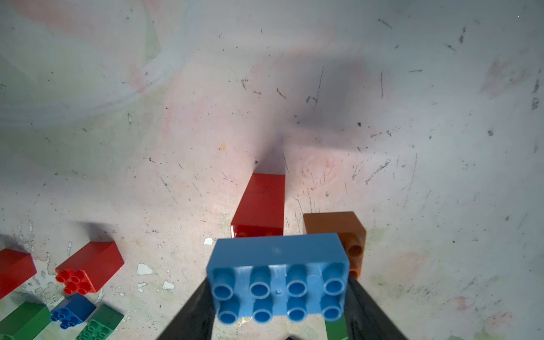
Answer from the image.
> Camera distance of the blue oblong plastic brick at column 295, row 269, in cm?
around 8.1 centimetres
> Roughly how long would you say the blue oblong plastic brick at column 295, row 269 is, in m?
around 0.059 metres
